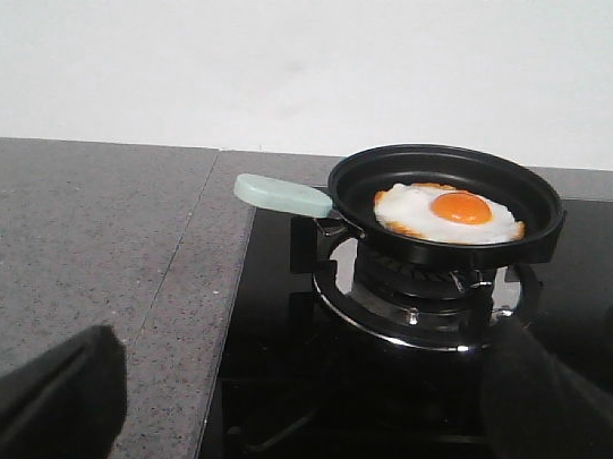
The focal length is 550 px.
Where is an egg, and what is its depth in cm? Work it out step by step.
Pixel: (432, 212)
Edges: (374, 203), (523, 225)
Size in the image = sqrt((523 - 374)^2 + (225 - 203)^2) = 151 px
True size ≈ 10.7 cm
Distance from the camera = focal length * true size / size in the image = 550 * 10.7 / 151 = 39.0 cm
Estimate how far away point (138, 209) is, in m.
0.541
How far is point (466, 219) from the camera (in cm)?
39.4
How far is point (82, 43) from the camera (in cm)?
61.6
